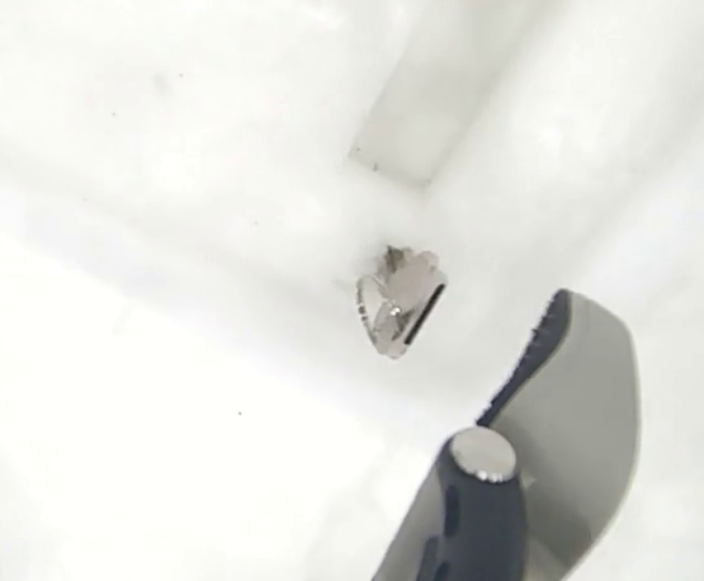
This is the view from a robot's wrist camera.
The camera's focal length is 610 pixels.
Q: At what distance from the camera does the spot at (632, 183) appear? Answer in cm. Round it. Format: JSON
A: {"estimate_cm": 15}
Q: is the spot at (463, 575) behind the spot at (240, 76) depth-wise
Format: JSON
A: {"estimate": false}
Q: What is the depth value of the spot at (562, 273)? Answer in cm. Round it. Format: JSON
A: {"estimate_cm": 16}
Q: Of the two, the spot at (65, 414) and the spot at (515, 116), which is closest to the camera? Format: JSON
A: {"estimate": "spot at (515, 116)"}
